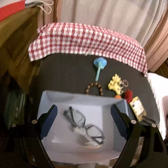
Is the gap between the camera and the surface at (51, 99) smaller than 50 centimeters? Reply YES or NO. YES
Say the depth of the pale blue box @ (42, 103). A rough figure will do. In this image, the depth of the pale blue box @ (42, 103) is roughly 16 centimeters.
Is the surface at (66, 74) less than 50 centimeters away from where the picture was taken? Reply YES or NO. YES
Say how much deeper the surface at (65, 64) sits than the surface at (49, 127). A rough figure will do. Compared with the surface at (49, 127), the surface at (65, 64) is farther from the lens by 24 centimeters.
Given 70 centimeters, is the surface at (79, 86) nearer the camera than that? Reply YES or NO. YES
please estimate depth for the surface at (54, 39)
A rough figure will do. From the viewpoint of this photo, the surface at (54, 39) is 27 centimeters away.
